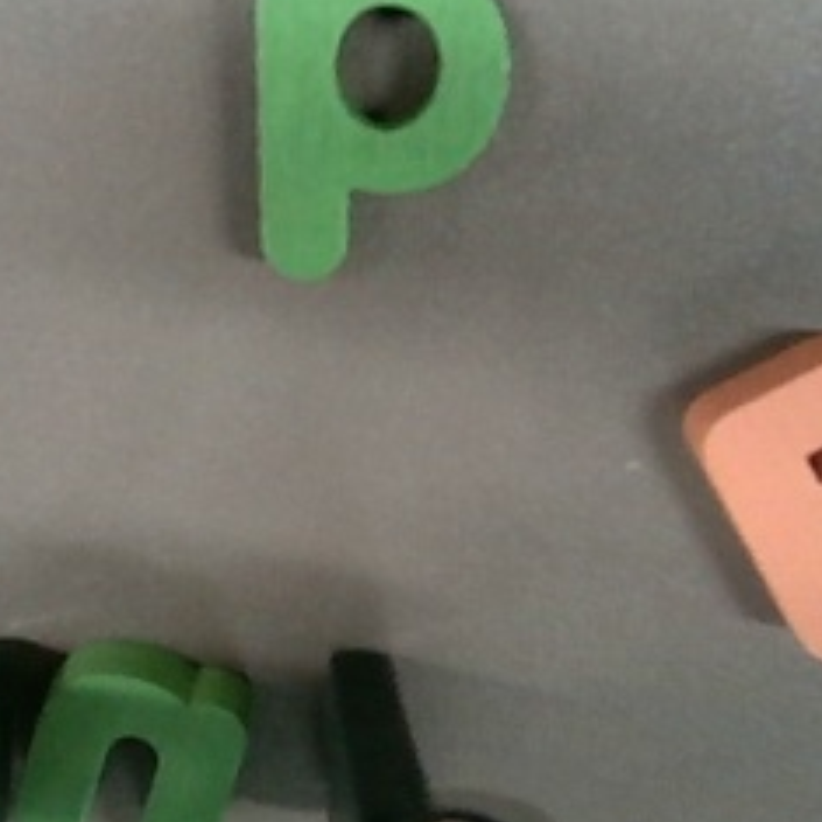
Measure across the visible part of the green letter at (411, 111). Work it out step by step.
Real span ~ 2.4 cm
Edges: (261, 116), (502, 109)
Apparent span = sqrt((502 - 261)**2 + (116 - 109)**2) = 241 px
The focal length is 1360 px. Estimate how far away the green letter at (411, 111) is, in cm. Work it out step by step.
Distance from the camera = focal length * real span / apparent span = 1360 * 2.4 / 241 = 13.5 cm
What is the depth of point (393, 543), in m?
0.15
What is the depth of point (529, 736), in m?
0.16
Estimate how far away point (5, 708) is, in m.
0.16
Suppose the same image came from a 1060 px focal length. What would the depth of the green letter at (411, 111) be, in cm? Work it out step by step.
Distance from the camera = focal length * real span / apparent span = 1060 * 2.4 / 241 = 10.6 cm
